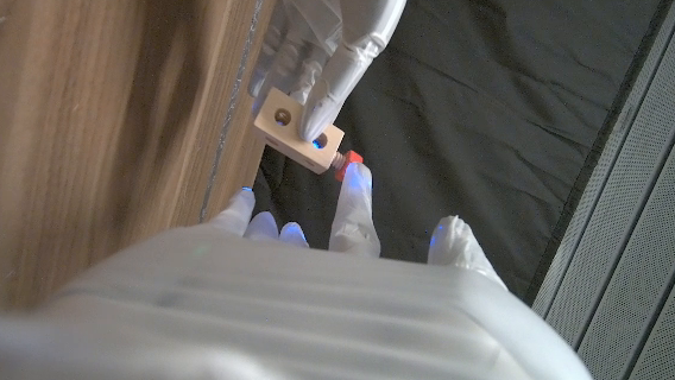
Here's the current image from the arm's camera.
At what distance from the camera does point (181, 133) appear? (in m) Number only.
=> 0.282
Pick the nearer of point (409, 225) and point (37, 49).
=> point (37, 49)
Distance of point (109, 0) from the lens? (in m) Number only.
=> 0.166
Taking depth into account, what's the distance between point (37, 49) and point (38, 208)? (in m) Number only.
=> 0.086
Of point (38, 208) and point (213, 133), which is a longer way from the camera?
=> point (213, 133)
